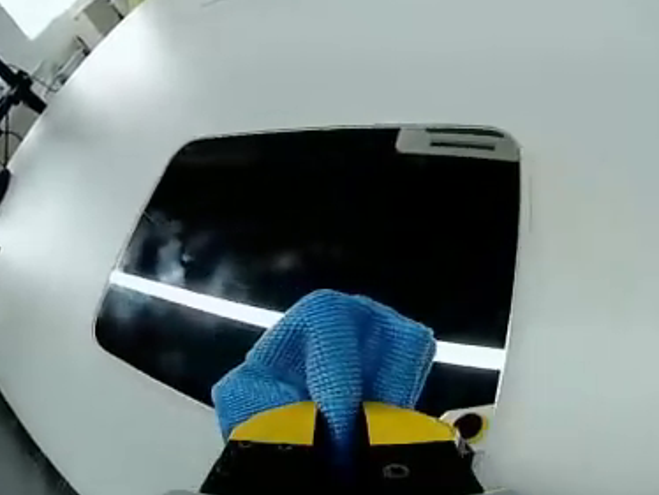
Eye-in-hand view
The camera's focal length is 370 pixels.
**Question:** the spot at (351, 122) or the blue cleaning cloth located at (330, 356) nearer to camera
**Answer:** the blue cleaning cloth located at (330, 356)

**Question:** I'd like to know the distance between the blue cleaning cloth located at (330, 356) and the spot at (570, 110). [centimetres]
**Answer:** approximately 18.1 cm

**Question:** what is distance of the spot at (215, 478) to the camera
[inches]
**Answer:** approximately 2.6 in

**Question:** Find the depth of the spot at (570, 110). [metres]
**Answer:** approximately 0.163 m

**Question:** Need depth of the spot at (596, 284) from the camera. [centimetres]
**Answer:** approximately 12.4 cm

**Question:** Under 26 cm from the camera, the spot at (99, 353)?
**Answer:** yes

